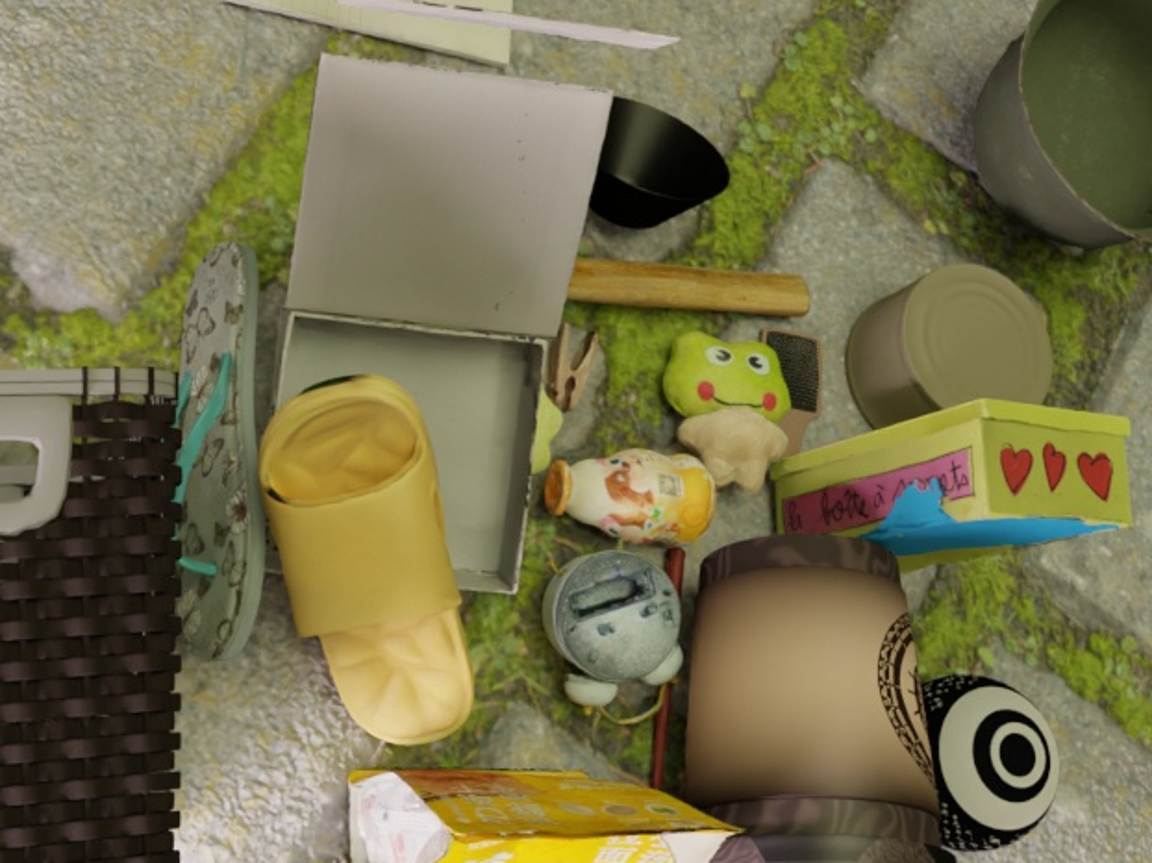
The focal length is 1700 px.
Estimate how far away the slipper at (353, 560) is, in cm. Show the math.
Edges: (334, 378), (413, 746)
Actual size across the line of sight ≈ 21.3 cm
Size in pixels = sqrt((413 - 334)^2 + (746 - 378)^2) = 376 px
Distance from the camera = focal length * actual size / size in pixels = 1700 * 21.3 / 376 = 96.3 cm
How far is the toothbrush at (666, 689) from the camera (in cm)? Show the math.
Edges: (675, 547), (657, 790)
Actual size across the line of sight ≈ 16.0 cm
Size in pixels = sqrt((675 - 657)^2 + (790 - 547)^2) = 244 px
Distance from the camera = focal length * actual size / size in pixels = 1700 * 16.0 / 244 = 111.5 cm
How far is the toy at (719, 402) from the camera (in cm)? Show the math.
Edges: (716, 337), (717, 485)
Actual size across the line of sight ≈ 10.2 cm
Size in pixels = sqrt((717 - 716)^2 + (485 - 337)^2) = 148 px
Distance from the camera = focal length * actual size / size in pixels = 1700 * 10.2 / 148 = 117.2 cm
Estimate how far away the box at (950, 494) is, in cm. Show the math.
Edges: (774, 517), (1126, 448)
Actual size across the line of sight ≈ 23.2 cm
Size in pixels = sqrt((1126 - 774)^2 + (517 - 448)^2) = 359 px
Distance from the camera = focal length * actual size / size in pixels = 1700 * 23.2 / 359 = 109.9 cm
